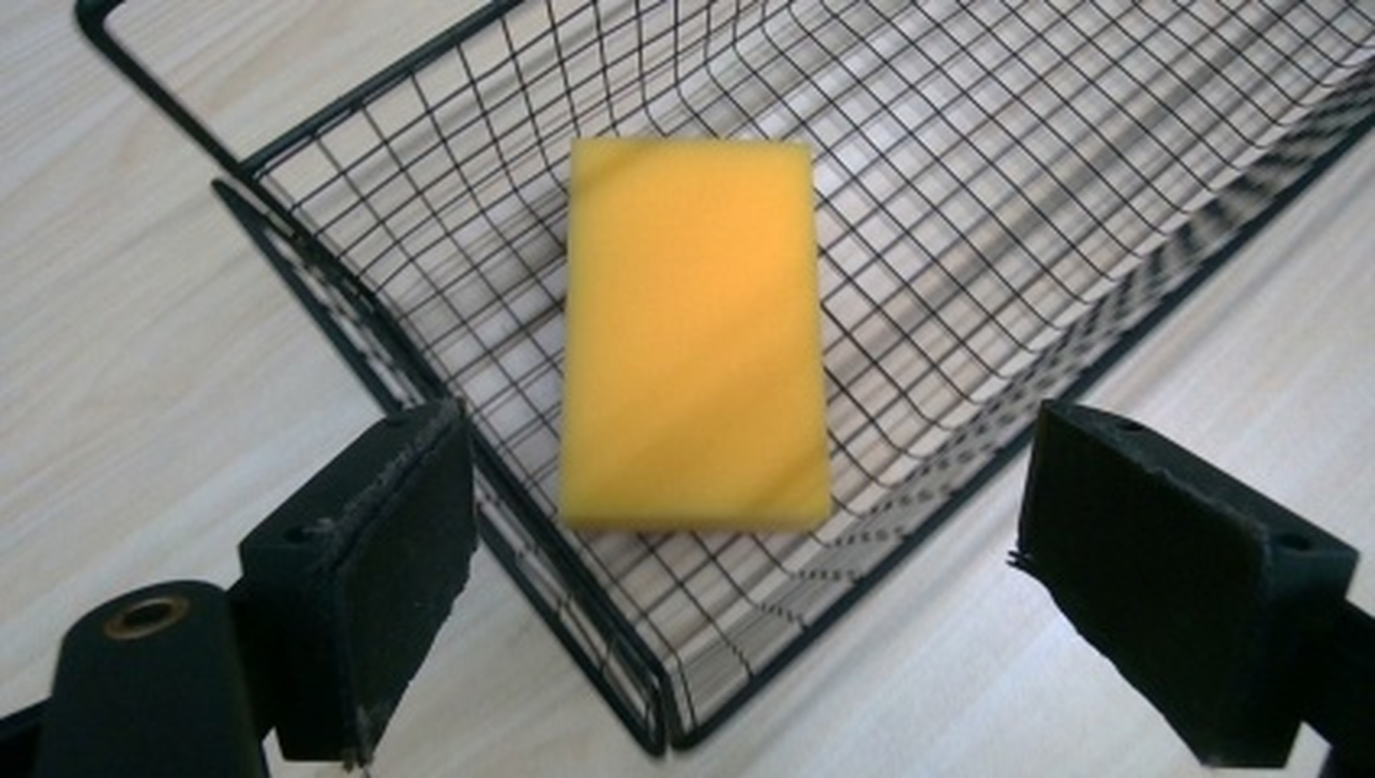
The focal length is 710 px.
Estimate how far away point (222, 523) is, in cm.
20.3
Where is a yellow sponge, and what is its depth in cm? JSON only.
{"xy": [695, 393], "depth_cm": 18.1}
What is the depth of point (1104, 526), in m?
0.081
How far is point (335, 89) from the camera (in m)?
0.238
